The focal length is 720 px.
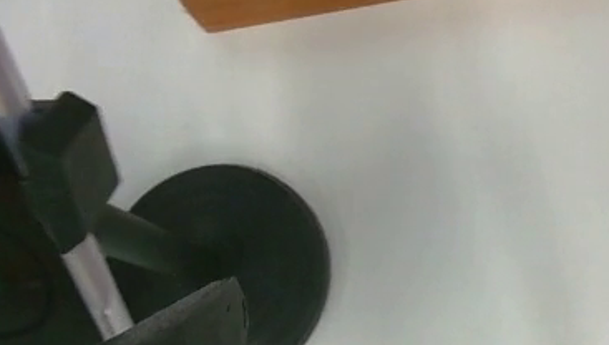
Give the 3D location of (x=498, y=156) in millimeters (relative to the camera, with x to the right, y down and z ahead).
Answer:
(98, -8, 354)

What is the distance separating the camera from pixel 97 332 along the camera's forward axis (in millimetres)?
196

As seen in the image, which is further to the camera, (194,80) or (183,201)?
(194,80)

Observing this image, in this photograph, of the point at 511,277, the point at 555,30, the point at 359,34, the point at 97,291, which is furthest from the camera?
the point at 359,34

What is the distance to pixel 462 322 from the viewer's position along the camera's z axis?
335mm

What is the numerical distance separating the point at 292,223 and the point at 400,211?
5.4 centimetres

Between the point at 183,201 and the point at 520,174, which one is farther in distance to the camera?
the point at 183,201

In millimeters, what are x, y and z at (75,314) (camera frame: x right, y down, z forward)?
(-55, 36, 191)

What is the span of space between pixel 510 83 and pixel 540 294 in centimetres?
11.1

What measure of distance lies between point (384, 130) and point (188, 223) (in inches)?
4.27

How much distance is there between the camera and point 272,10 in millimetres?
400

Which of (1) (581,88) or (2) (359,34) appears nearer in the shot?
(1) (581,88)

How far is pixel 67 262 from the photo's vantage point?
179mm

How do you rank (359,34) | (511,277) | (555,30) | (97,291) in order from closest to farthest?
1. (97,291)
2. (511,277)
3. (555,30)
4. (359,34)

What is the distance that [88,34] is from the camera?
0.439 meters

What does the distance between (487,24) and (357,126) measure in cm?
8.9

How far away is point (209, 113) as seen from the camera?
15.91 inches

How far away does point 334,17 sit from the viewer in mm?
402

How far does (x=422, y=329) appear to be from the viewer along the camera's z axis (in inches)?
13.35

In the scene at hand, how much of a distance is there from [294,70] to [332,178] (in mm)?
65

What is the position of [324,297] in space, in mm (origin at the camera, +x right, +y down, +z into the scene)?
(11, 61, 350)

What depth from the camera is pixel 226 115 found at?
0.401m

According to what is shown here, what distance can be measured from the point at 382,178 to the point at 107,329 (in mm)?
198
